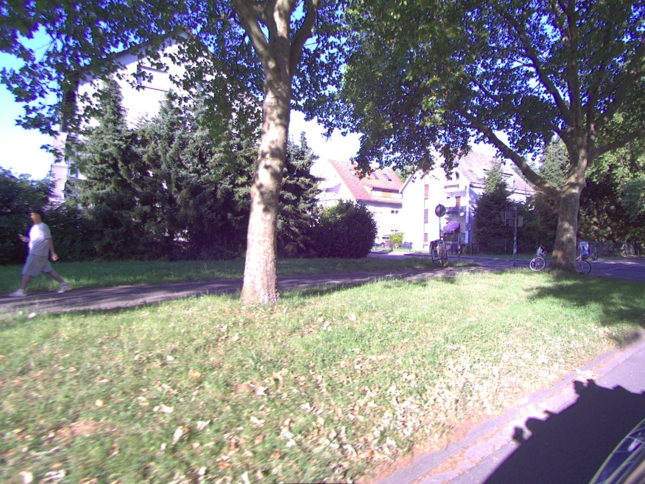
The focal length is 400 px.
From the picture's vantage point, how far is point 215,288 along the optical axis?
9266 mm

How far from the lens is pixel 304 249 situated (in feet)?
84.0

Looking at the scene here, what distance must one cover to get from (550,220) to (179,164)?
38.7m

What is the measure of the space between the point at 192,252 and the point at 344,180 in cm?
4037

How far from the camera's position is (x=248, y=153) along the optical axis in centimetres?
2382

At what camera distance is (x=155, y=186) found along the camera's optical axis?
20.6m

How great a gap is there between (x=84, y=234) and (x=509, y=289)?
18856 mm

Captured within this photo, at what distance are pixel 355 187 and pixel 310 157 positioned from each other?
33.1 m

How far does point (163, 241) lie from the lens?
67.5ft

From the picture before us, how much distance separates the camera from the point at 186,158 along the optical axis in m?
20.8

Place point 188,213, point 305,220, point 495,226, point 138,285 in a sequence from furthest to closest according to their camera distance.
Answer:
1. point 495,226
2. point 305,220
3. point 188,213
4. point 138,285

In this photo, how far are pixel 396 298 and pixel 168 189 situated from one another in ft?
55.0

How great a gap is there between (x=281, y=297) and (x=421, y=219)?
143 feet

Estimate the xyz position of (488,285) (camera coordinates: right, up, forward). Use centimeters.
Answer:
(437, -110, 1059)

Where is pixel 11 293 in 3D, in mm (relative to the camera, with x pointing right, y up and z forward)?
(-6092, -973, 7771)

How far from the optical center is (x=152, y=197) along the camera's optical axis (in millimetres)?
20514

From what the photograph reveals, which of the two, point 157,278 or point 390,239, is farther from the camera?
point 390,239

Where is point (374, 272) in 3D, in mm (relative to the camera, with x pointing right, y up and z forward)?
(1876, -1035, 14392)

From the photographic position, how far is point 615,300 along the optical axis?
8413mm

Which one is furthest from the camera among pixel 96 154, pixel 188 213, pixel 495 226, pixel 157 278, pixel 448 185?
pixel 448 185

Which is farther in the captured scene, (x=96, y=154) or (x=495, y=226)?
(x=495, y=226)

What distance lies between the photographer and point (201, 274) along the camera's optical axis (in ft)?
36.7
